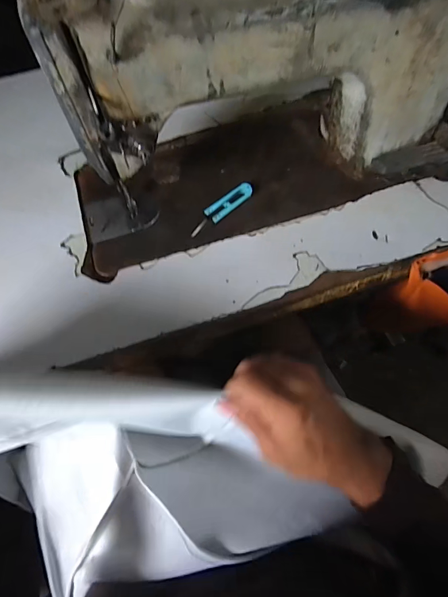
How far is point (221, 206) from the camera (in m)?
0.464
